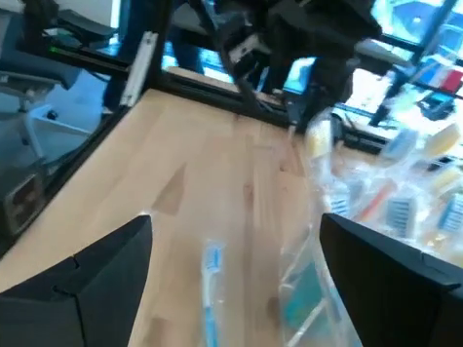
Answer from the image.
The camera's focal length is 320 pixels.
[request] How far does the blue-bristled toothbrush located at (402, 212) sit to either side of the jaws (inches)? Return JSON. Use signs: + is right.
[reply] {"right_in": 4.2}
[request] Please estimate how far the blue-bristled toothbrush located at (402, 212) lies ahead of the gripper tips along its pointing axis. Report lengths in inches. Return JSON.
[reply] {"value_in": 3.0}
